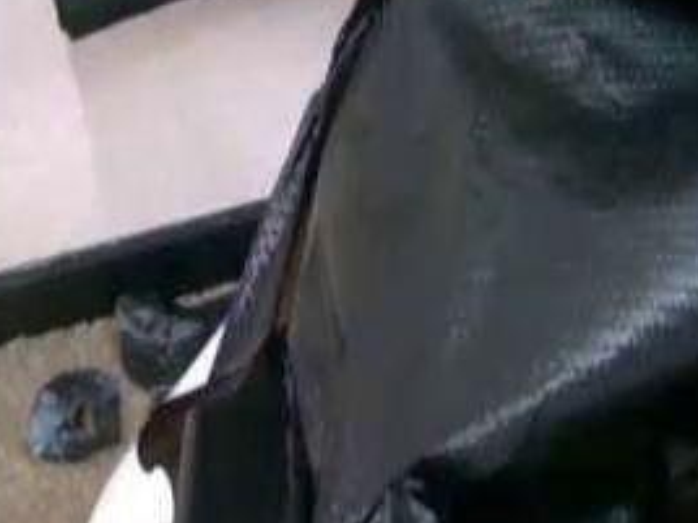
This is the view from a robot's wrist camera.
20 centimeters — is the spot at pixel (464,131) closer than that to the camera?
Yes.

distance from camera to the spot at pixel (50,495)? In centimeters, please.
51.2

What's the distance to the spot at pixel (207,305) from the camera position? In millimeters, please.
593

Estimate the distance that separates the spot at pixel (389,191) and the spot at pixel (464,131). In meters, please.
0.011

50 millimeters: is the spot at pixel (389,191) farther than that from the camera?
Yes.

